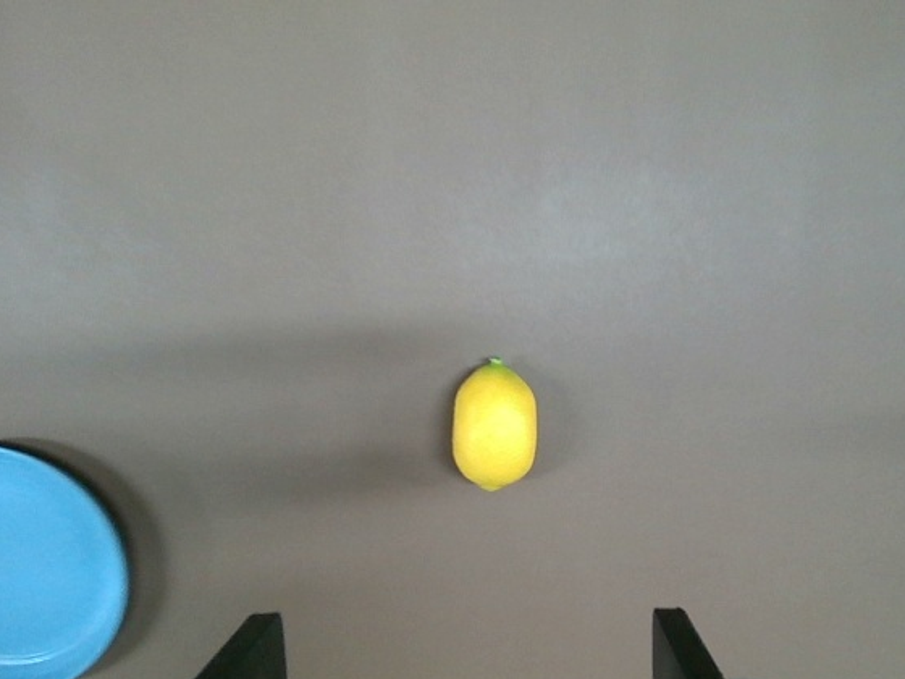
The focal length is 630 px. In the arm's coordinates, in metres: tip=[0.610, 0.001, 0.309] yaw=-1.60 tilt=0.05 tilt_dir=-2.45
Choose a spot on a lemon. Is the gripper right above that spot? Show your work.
Lemon: at (495, 404)
Spot straight below the gripper: (478, 424)
Error right in the picture ≈ 0.012 m
Error up in the picture ≈ 0.012 m
Picture right, in the arm's axes = (cos(yaw), sin(yaw)) = (cos(-1.60), sin(-1.60)) = (-0.029, -1.000)
Picture up, in the arm's axes = (-sin(yaw), cos(yaw)) = (1.000, -0.029)
Move = error right × picture right + error up × picture up = 0.012 × (-0.029, -1.000) + 0.012 × (1.000, -0.029) = (0.012, -0.012) m
Target = tip + move = (0.610, 0.001) + (0.012, -0.012) = (0.622, -0.011) m
Distance to move = √(0.012² + (-0.012)²) = 0.017 m
Lined up (within 0.02 m)? 0.017 < 0.02, so yes
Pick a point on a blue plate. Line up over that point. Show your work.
Blue plate: at (57, 548)
Spot straight below the gripper: (478, 424)
Error right in the picture ≈ -0.315 m
Error up in the picture ≈ -0.100 m
Picture right, in the arm's axes = (cos(yaw), sin(yaw)) = (cos(-1.60), sin(-1.60)) = (-0.029, -1.000)
Picture up, in the arm's axes = (-sin(yaw), cos(yaw)) = (1.000, -0.029)
Move = error right × picture right + error up × picture up = -0.315 × (-0.029, -1.000) + (-0.100) × (1.000, -0.029) = (-0.091, 0.318) m
Target = tip + move = (0.610, 0.001) + (-0.091, 0.318) = (0.519, 0.319) m
Distance to move = √((-0.091)² + 0.318²) = 0.331 m
Lined up before the move (within 0.02 m)? 0.331 ≥ 0.02, so no
